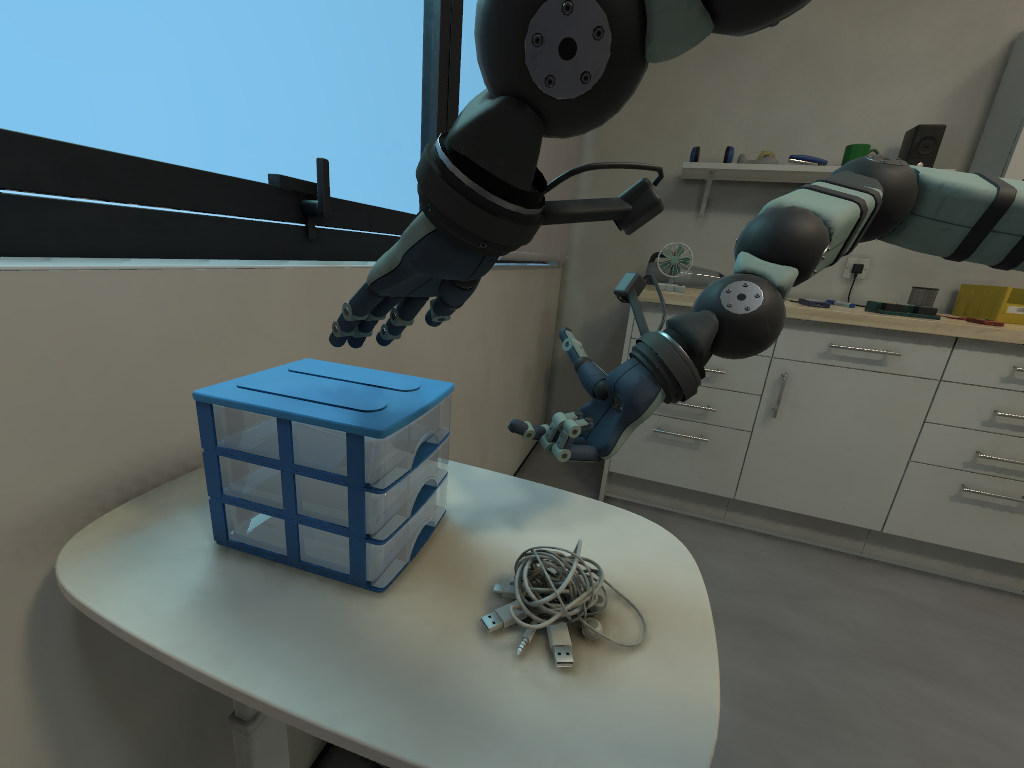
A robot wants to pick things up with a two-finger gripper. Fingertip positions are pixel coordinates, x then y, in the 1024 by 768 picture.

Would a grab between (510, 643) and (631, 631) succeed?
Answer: No

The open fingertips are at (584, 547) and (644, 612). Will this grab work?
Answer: No

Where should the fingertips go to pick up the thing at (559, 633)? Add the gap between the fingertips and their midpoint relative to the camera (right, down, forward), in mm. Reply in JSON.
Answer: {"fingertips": [[502, 589], [614, 597]], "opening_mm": 86, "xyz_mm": [36, 160, 331]}

